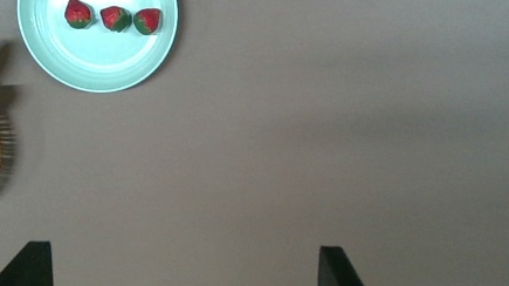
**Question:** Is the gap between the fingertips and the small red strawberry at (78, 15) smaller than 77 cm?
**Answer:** yep

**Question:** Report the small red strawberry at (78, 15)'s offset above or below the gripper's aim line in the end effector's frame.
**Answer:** up by 13.0 cm

